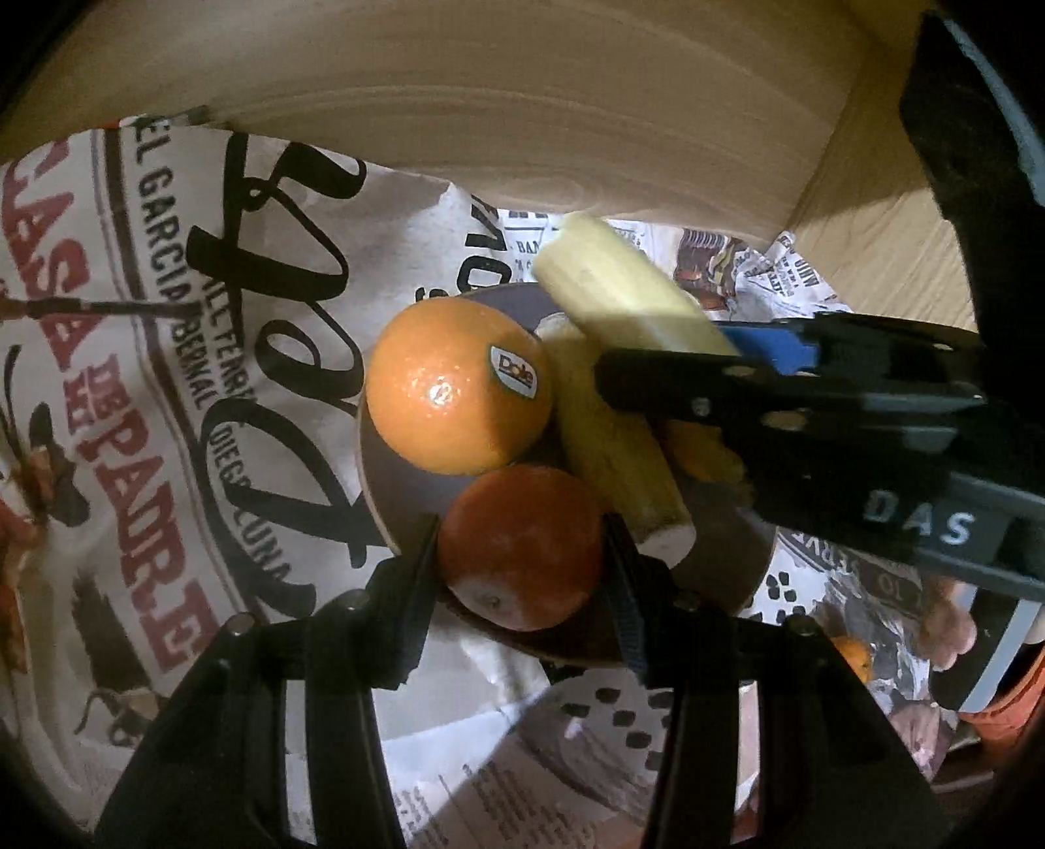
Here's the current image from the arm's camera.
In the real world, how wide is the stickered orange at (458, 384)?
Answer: 6.2 cm
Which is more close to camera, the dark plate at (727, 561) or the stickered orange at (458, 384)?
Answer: The stickered orange
